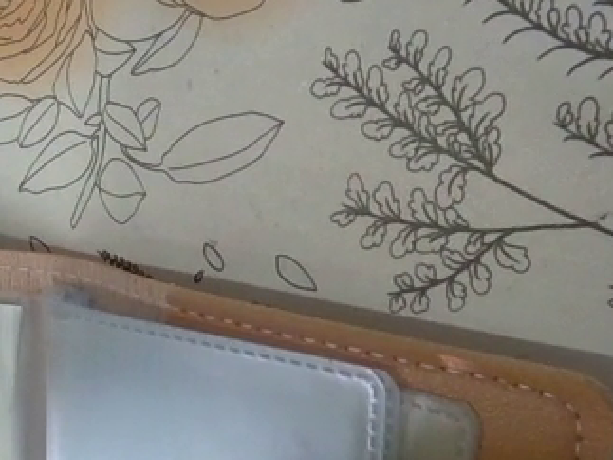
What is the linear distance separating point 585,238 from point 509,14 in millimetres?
27

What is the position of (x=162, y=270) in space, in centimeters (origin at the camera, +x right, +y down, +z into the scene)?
(-2.2, 0.6, 11.2)

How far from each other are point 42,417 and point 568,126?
0.295ft

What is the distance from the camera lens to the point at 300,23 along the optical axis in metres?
0.10

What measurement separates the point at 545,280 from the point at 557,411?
0.049 ft

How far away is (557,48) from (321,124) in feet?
0.10

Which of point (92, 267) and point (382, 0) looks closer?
point (382, 0)

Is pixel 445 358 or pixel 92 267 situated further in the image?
pixel 92 267

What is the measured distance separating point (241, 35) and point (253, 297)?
0.04 metres

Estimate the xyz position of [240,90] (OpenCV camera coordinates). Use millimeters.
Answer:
(-9, -19, 102)

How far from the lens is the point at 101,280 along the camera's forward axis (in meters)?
0.11

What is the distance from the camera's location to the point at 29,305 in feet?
0.38

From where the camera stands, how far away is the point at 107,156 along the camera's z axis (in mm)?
114

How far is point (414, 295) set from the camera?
0.10 m

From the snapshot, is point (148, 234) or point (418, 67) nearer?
point (418, 67)

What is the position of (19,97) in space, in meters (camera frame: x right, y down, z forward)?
(-0.047, -0.022, 0.120)

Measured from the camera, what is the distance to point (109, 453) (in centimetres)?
11.2

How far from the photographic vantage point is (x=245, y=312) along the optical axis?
0.10 metres

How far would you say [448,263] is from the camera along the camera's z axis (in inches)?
3.63

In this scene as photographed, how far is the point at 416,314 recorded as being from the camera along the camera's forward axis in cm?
9.5

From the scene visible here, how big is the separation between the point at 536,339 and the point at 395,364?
0.02 metres
